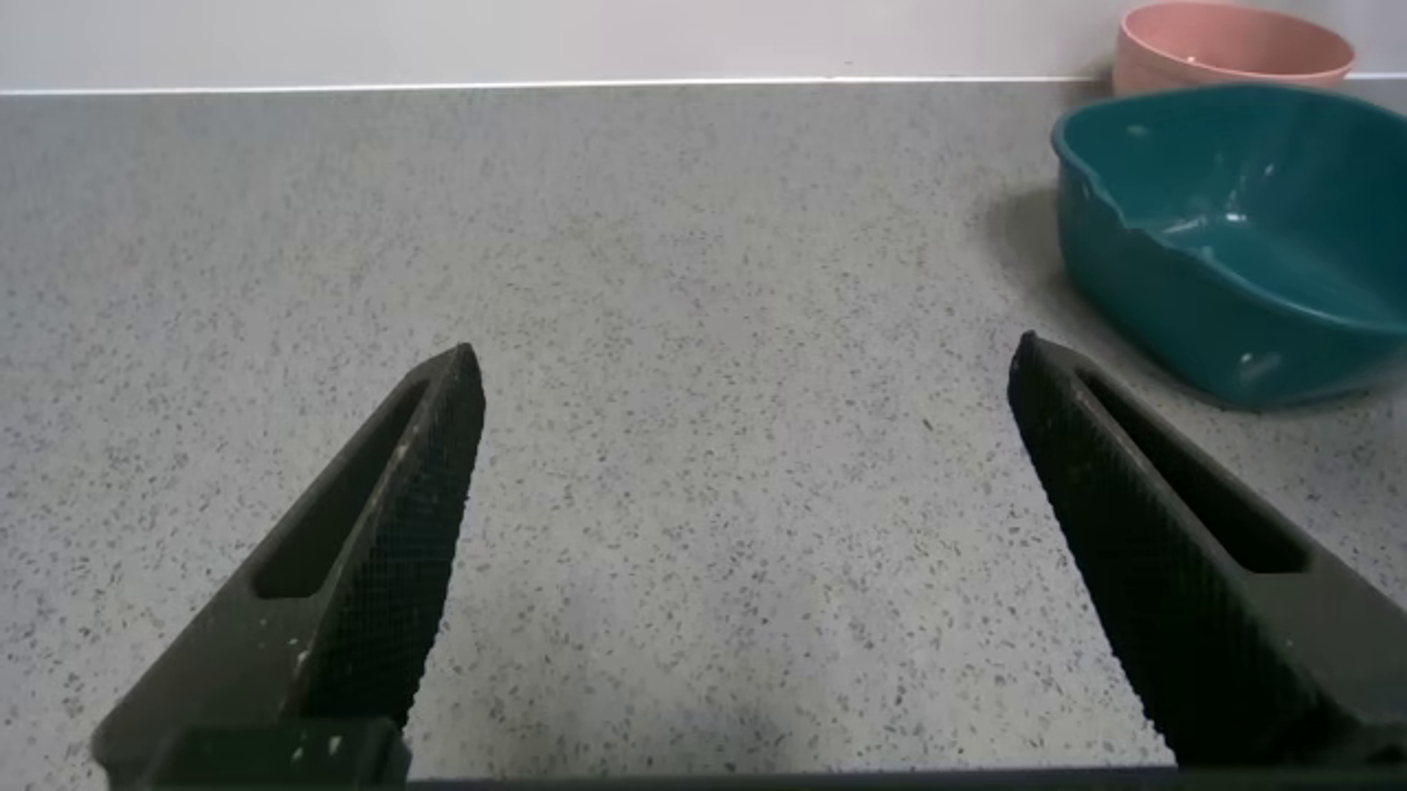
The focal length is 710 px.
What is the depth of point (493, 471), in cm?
30.9
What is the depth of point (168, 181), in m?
0.485
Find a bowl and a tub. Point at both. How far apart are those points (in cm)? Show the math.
Bowl: at (1232, 45), depth ≈ 53.9 cm
Tub: at (1243, 231), depth ≈ 43.6 cm
Difference across the image ≈ 18.3 cm
Depth difference = 53.9 - 43.6 = 10.3 cm
Distance = sqrt(difference across the image^2 + depth difference^2) = sqrt(18.3^2 + 10.3^2) = 21.0 cm
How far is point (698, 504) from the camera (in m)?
0.297
